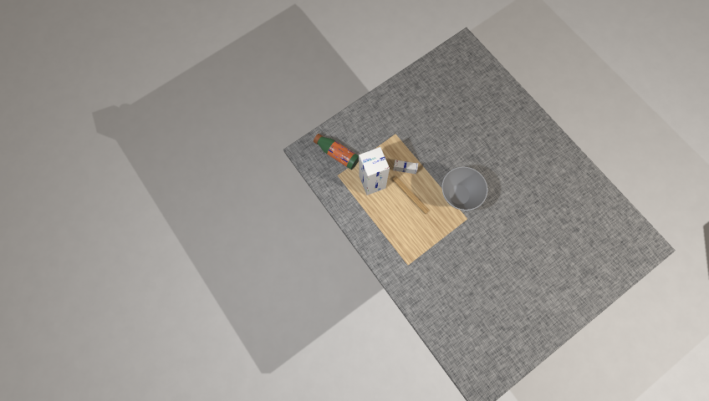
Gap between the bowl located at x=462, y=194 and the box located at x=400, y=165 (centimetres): 8.1 cm
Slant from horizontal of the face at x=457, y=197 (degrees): 1 deg
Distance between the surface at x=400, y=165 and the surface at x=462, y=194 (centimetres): 19.7 cm
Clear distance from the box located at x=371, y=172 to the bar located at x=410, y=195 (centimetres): 2.7 cm
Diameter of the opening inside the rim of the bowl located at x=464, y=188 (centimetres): 11.9 cm
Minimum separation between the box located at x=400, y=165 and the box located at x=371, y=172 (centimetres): 4.1 cm
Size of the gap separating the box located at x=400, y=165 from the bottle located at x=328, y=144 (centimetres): 10.1 cm
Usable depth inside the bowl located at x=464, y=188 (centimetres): 6.5 cm
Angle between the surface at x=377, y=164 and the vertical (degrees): 90 deg
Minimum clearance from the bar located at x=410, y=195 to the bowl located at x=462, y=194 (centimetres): 5.7 cm
